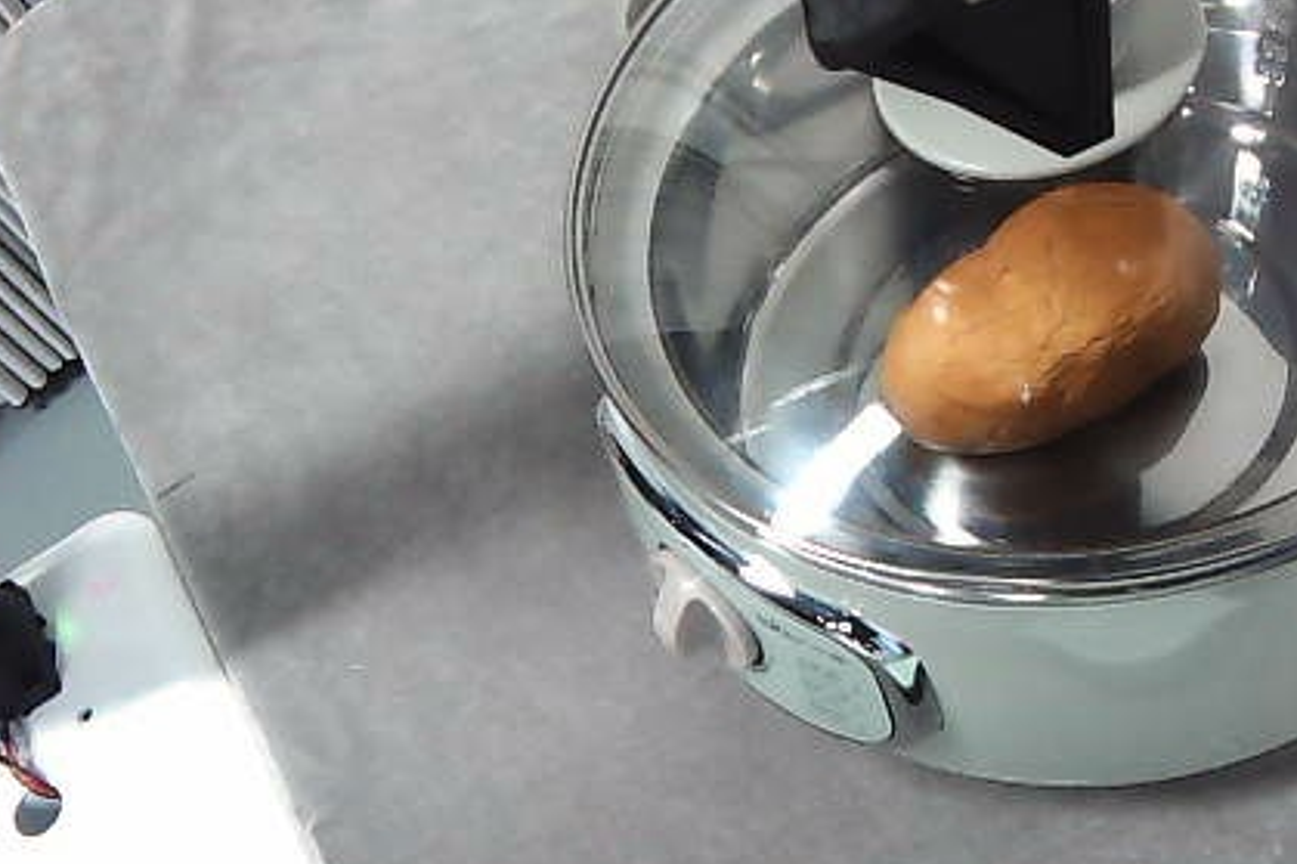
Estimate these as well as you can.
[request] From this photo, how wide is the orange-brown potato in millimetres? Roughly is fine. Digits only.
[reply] 58
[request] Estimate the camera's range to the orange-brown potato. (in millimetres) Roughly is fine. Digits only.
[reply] 360
